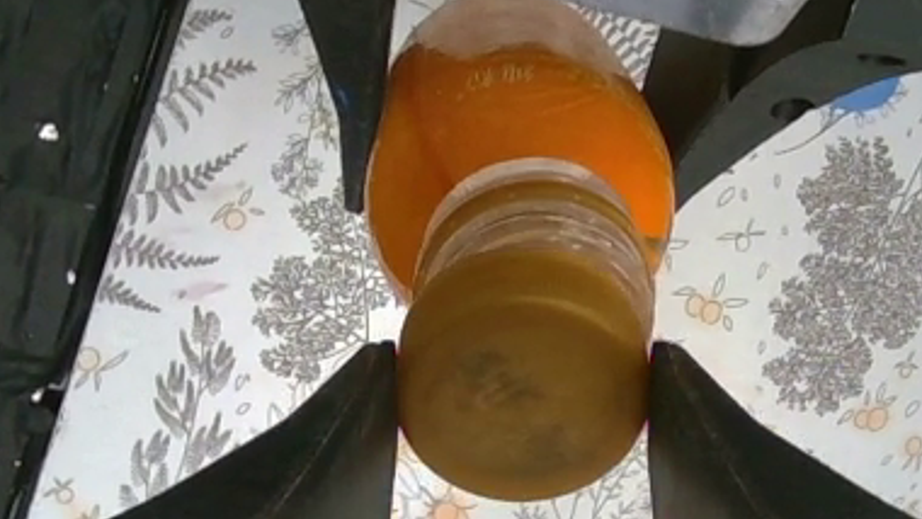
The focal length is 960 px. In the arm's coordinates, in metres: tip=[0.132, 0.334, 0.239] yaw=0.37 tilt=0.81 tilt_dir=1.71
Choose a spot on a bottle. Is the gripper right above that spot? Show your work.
Bottle: at (520, 178)
Where the gripper would land: (525, 365)
Offset right in the picture ~ 0.003 m
Offset up in the picture ~ 0.029 m
Picture right, in the arm's axes = (cos(yaw), sin(yaw)) = (cos(0.37), sin(0.37)) = (0.932, 0.362)
Picture up, in the arm's axes = (-sin(yaw), cos(yaw)) = (-0.362, 0.932)
Move = offset right * picture right + offset up * picture up = 0.003 * (0.932, 0.362) + 0.029 * (-0.362, 0.932) = (-0.008, 0.028) m
Target = tip + move = (0.132, 0.334) + (-0.008, 0.028) = (0.124, 0.362) m
Length of the move = sqrt((-0.008)**2 + 0.028**2) = 0.029 m
Lined up (within 0.02 m)? 0.029 >= 0.02, so no
